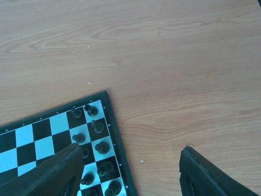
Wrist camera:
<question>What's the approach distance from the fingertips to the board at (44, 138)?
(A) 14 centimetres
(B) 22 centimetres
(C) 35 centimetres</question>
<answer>(A) 14 centimetres</answer>
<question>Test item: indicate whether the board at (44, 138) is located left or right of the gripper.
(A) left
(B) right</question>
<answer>(A) left</answer>
